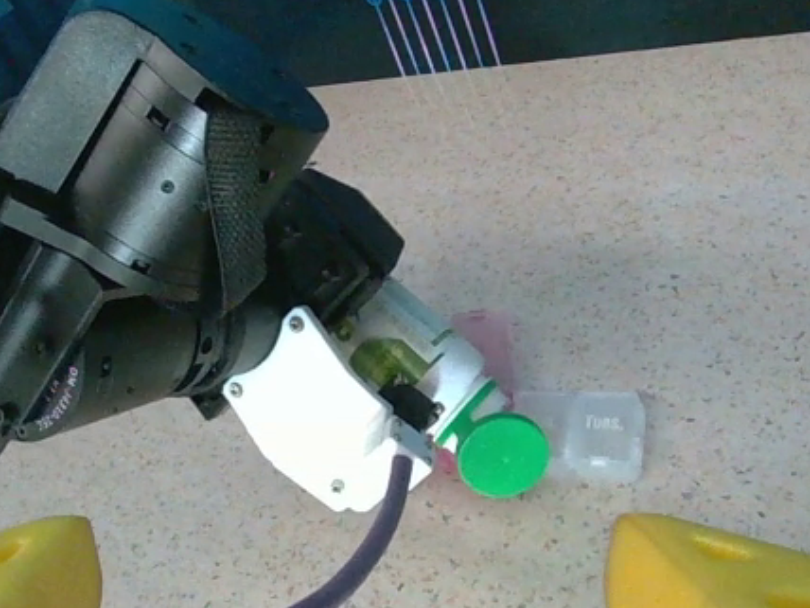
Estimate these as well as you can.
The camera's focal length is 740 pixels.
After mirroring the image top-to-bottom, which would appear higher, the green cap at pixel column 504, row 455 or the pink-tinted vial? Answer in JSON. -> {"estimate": "the green cap"}
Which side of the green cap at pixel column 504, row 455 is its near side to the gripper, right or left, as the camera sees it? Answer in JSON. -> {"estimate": "left"}
